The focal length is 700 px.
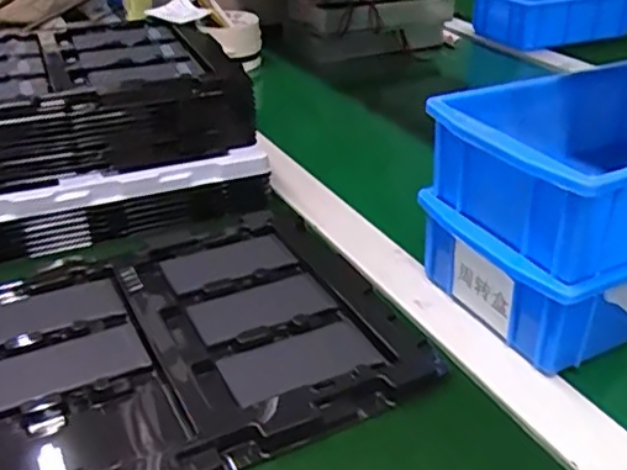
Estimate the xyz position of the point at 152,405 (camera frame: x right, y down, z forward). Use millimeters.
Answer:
(-89, 94, 391)

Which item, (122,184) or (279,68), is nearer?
(122,184)

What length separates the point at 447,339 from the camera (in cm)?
43.2

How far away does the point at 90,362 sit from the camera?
1.329 ft

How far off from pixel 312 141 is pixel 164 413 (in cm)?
61.3

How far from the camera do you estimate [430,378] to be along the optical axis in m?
0.395

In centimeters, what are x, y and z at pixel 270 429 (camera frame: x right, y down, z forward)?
(-2.2, 10.0, 36.2)

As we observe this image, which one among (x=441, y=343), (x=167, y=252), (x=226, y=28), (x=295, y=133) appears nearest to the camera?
(x=441, y=343)

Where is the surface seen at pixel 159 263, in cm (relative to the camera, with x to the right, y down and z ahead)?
(-10.9, 2.0, 50.2)

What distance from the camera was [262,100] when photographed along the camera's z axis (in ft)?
3.032

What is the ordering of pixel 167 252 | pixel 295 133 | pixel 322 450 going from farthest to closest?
pixel 295 133 → pixel 167 252 → pixel 322 450

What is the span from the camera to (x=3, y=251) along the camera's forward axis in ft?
1.678

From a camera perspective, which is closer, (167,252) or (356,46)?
(167,252)

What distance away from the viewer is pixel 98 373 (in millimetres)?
399

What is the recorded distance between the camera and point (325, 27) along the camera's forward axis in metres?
0.907

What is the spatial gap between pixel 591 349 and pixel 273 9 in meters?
0.726

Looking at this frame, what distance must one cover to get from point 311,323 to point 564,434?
161 millimetres

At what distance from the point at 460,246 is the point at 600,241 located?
0.097 metres

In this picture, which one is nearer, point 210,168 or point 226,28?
point 210,168

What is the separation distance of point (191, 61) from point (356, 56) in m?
0.360

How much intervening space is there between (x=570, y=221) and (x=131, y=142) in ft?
1.091

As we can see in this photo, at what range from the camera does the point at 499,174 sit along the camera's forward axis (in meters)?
0.387

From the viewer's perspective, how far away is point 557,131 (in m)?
0.488
